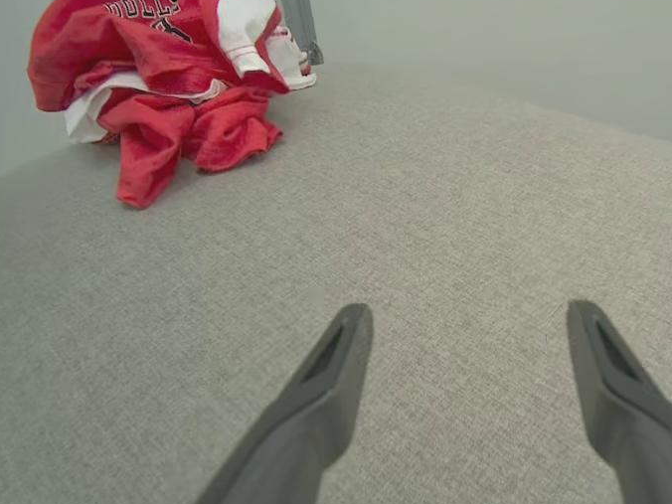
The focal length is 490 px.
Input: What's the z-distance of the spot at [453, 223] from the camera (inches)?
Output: 10.4 inches
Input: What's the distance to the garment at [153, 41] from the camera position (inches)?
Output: 13.9 inches
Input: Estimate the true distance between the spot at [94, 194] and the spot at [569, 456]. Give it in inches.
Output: 13.2 inches
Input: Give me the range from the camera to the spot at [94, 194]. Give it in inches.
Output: 14.4 inches
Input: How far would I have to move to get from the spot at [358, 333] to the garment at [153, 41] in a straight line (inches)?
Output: 12.5 inches
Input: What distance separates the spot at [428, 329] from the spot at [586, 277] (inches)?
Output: 3.2 inches
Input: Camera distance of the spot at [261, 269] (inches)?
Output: 10.4 inches
